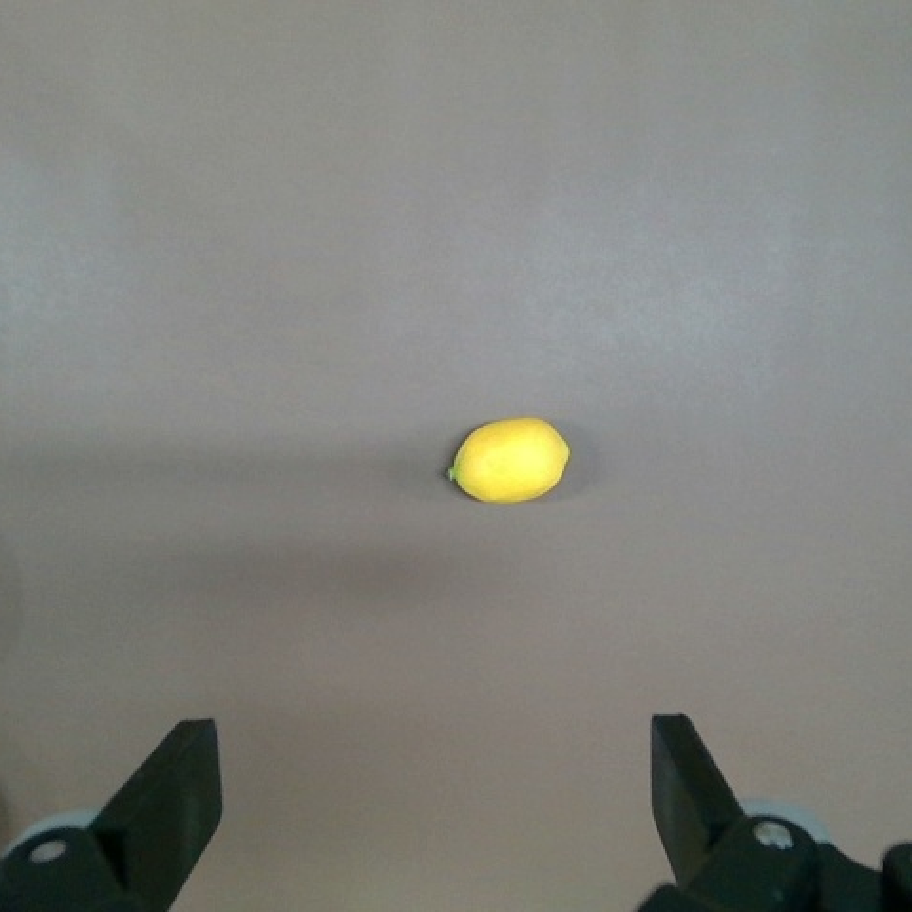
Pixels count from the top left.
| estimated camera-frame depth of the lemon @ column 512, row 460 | 53.2cm. |
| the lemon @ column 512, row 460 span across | 7.3cm. |
